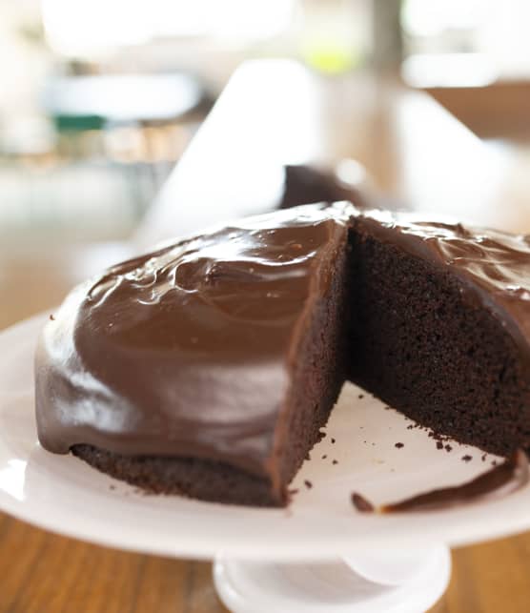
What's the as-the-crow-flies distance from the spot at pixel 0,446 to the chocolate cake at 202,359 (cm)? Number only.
8.5
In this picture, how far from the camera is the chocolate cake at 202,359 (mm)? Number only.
427
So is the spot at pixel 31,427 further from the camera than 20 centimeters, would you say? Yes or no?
Yes.
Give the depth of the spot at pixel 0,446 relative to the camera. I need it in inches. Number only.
17.2
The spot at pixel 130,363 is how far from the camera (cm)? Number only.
43.1
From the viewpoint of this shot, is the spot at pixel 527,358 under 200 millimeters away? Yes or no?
No.
